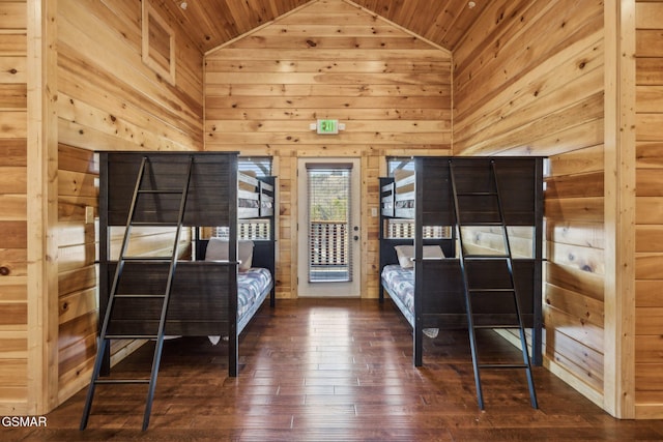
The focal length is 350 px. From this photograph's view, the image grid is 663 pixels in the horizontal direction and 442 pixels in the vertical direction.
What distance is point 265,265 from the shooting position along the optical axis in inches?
181

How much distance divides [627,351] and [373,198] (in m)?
3.32

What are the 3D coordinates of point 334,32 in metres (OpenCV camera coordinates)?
(0.04, -2.64, 4.87)

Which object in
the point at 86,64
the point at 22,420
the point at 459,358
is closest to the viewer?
the point at 22,420

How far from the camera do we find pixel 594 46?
228 centimetres

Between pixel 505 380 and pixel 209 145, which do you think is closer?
pixel 505 380

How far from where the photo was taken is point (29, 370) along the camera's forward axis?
2094 millimetres

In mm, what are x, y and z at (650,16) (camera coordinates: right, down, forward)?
(1896, -1221, 2068)

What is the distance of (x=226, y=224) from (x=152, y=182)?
626mm

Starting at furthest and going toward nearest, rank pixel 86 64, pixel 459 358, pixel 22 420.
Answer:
pixel 459 358 > pixel 86 64 > pixel 22 420

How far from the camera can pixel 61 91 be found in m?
2.25

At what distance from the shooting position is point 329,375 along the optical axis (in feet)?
8.61

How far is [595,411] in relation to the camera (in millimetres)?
2156

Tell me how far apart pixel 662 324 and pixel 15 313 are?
3.91 metres

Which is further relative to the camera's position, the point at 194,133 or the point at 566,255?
the point at 194,133

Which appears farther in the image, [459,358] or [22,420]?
[459,358]

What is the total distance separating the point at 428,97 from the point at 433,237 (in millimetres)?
1987

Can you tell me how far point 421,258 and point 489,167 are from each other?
2.96 feet

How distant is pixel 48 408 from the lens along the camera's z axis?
2.13 meters

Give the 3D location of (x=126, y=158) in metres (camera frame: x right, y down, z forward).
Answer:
(-1.52, -0.46, 2.58)

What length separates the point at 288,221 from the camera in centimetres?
499

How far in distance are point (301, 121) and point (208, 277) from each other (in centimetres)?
299

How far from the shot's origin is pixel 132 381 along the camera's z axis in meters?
2.09
